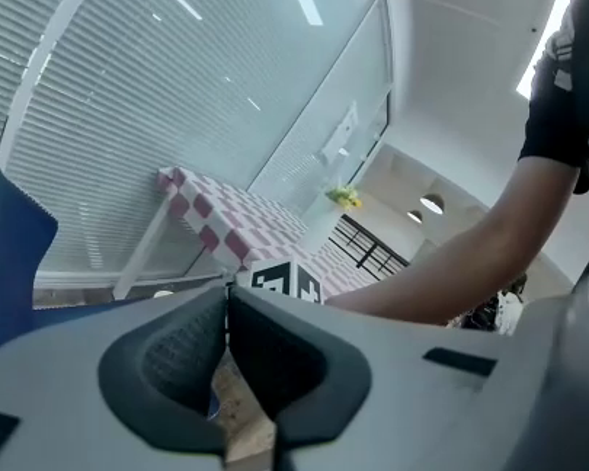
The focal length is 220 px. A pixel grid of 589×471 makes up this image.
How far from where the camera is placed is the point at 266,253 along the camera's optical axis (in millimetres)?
653

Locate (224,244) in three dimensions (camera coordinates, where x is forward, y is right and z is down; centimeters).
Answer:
(63.9, -20.5, 3.3)

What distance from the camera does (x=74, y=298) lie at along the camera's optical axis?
0.729 meters

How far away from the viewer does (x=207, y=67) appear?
0.567 metres

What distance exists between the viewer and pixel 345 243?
152.01 inches

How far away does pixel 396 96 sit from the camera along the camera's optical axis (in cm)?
230.1

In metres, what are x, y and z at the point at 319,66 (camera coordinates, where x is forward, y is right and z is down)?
(1.017, 0.194, -0.921)

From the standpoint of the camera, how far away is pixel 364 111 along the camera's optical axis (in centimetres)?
192.9

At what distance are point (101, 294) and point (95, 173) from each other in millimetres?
715

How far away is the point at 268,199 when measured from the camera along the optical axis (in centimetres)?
147.8

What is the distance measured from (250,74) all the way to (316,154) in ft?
3.290

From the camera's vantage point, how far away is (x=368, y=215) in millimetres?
4915

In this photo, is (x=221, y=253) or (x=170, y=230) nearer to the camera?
(x=221, y=253)

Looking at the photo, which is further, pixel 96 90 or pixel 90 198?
pixel 90 198

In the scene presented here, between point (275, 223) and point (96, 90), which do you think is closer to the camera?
point (96, 90)

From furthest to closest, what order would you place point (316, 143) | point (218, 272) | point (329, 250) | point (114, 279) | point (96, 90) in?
1. point (218, 272)
2. point (316, 143)
3. point (329, 250)
4. point (114, 279)
5. point (96, 90)

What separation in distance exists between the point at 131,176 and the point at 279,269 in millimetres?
731

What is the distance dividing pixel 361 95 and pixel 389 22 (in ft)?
2.140

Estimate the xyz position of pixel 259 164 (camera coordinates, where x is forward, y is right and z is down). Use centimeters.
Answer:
(119.7, -19.0, -40.0)

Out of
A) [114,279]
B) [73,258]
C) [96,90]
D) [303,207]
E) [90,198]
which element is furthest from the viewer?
[303,207]

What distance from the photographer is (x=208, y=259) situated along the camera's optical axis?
4.965ft

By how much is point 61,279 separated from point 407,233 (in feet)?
16.909

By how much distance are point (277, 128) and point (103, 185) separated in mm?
901
